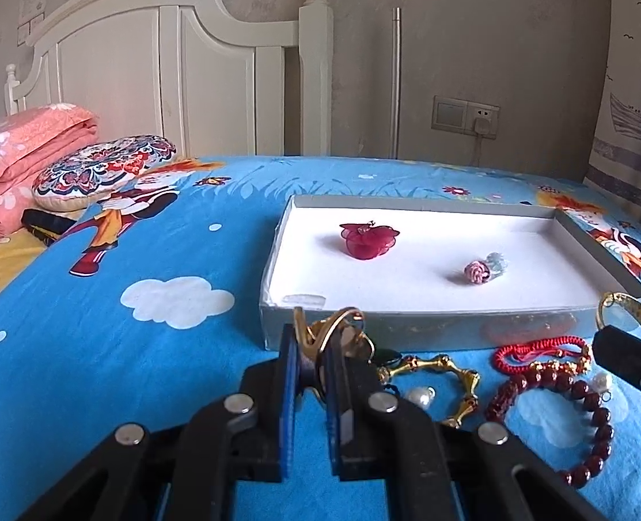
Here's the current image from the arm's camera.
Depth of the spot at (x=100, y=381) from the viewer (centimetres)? 16.9
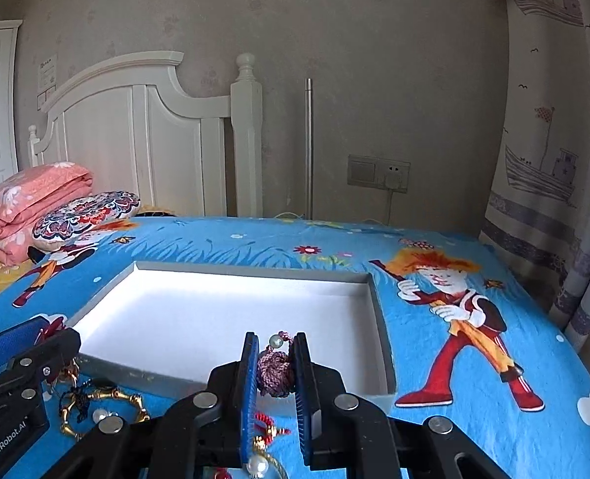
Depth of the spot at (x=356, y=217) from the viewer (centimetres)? 90.8
